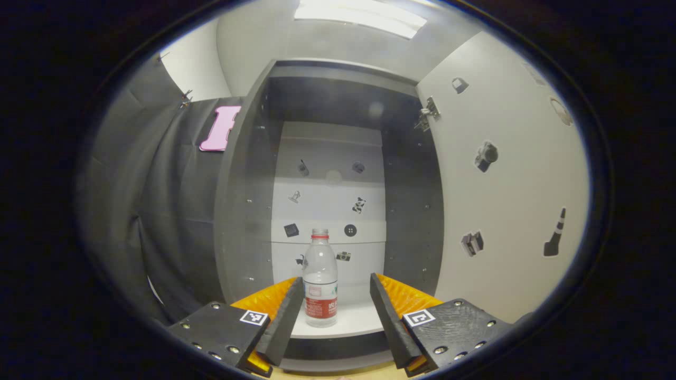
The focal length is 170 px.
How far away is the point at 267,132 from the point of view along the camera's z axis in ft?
1.163

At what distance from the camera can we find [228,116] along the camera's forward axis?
2.133 ft

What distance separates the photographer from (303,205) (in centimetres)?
49.1

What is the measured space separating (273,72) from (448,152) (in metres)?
0.407

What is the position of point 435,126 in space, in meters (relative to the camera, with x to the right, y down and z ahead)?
(0.207, -0.158, 0.283)

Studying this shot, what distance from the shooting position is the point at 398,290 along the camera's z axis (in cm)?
10.8

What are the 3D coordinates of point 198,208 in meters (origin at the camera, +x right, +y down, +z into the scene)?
(-0.547, 0.068, 0.504)

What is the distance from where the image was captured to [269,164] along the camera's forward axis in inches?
16.10

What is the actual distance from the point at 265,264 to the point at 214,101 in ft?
3.368

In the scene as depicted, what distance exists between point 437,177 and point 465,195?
0.088 m

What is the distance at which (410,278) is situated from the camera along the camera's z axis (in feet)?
1.086

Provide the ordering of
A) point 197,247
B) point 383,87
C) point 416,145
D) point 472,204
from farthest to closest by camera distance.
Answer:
1. point 197,247
2. point 416,145
3. point 383,87
4. point 472,204

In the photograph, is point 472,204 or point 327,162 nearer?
point 472,204

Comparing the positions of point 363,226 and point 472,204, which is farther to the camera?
point 363,226

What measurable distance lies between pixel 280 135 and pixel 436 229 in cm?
54.0

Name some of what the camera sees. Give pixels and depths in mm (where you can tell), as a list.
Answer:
- bottle (320, 280): 248 mm
- cabinet shelf (359, 322)
- open cabinet (243, 211): 249 mm

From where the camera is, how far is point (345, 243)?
0.483 meters

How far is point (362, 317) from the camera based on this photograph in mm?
268
